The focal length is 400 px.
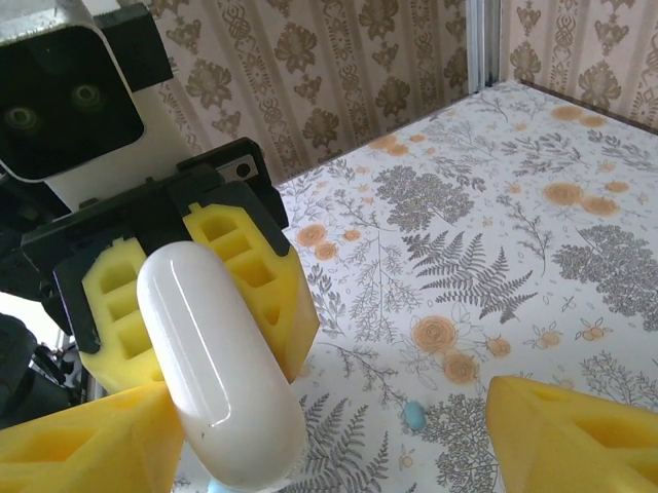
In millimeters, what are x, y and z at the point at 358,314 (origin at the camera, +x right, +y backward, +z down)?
(27, -419, 72)

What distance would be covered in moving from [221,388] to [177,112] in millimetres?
602

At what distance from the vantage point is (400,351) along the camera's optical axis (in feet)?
1.235

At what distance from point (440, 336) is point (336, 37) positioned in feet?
1.592

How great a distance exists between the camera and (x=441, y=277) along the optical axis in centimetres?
42.5

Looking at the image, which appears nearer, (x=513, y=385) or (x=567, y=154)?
(x=513, y=385)

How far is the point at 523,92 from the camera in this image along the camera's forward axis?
25.35 inches

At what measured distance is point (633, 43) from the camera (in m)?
0.492

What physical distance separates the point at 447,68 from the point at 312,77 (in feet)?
0.858

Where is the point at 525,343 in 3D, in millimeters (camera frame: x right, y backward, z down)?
(171, -351, 86)

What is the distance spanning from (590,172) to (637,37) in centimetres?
17.7

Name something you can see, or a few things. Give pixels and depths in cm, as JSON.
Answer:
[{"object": "pale blue earbud", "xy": [414, 414], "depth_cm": 32.0}, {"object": "case", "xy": [216, 370], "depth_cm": 7.9}]

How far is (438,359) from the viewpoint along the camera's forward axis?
361mm

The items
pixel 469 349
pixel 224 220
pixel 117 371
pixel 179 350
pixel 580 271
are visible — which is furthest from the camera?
pixel 580 271

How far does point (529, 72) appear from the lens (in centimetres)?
66.4

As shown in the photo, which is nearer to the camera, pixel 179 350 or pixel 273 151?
pixel 179 350

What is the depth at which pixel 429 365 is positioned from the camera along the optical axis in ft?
1.181

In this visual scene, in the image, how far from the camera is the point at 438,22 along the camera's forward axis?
66.8 centimetres
